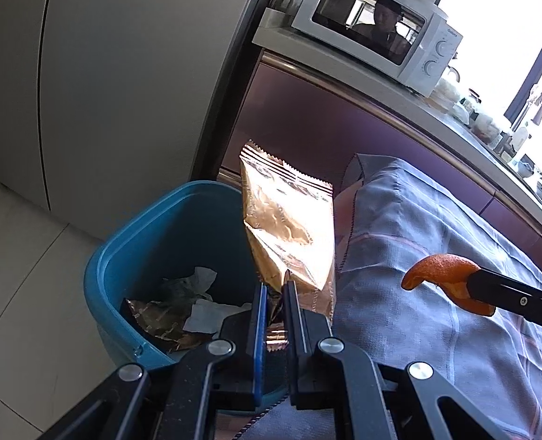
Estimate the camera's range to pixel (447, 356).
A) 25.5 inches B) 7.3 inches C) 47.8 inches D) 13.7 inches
B
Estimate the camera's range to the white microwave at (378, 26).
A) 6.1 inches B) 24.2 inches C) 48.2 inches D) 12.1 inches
B
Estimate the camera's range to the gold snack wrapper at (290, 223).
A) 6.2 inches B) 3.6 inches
A
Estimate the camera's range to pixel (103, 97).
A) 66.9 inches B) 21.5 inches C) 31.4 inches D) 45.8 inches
B
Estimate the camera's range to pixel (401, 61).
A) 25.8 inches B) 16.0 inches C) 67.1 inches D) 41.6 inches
A
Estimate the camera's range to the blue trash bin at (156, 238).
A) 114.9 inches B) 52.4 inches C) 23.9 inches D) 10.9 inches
D
